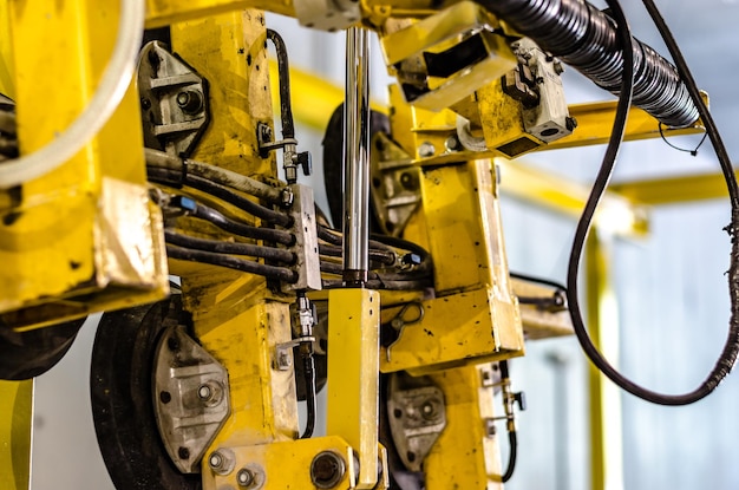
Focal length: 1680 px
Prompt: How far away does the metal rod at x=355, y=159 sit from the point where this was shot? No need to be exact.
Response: about 221 cm

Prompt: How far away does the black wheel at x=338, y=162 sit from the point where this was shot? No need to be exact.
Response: about 284 cm

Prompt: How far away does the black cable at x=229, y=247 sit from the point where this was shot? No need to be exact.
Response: about 209 cm

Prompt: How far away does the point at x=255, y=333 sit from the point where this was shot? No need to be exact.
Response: about 222 cm

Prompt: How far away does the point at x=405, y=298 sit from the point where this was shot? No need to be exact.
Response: about 259 cm

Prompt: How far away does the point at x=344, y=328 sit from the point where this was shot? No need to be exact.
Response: about 217 cm

